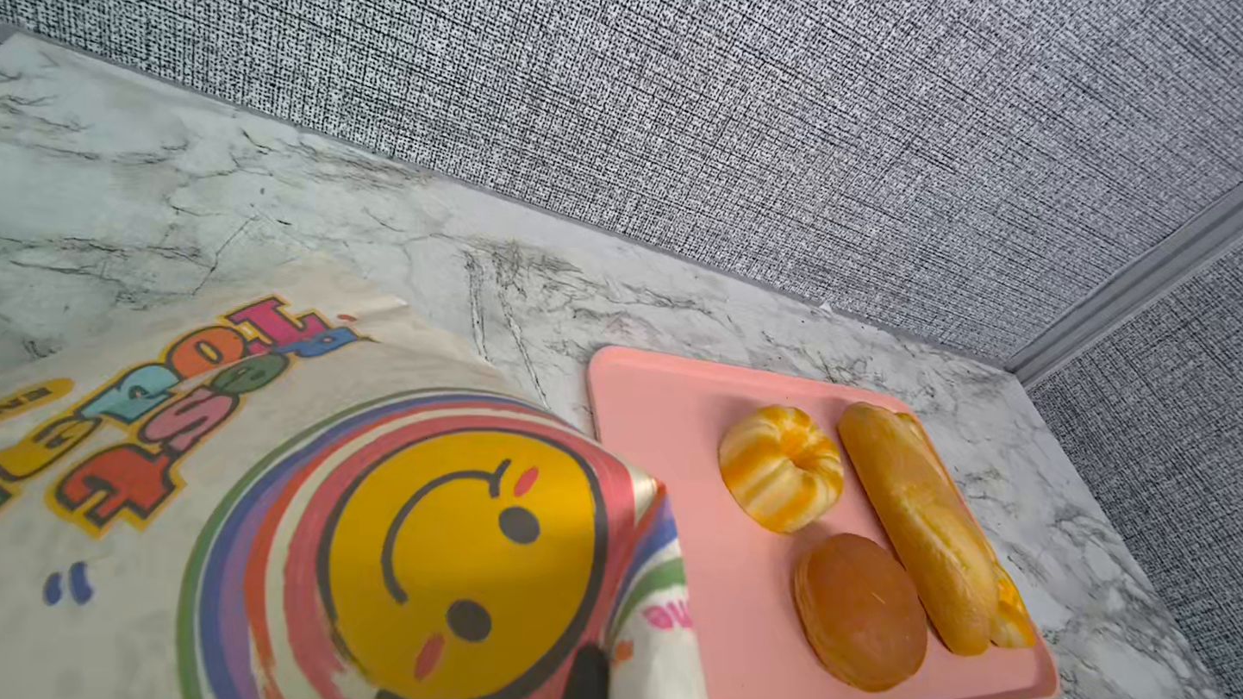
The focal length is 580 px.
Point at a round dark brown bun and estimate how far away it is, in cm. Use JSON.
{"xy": [862, 613], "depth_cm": 37.0}
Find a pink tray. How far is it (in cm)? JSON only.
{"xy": [666, 402], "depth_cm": 46.7}
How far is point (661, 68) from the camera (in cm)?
51.6
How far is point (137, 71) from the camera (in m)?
0.461
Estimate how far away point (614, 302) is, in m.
0.520
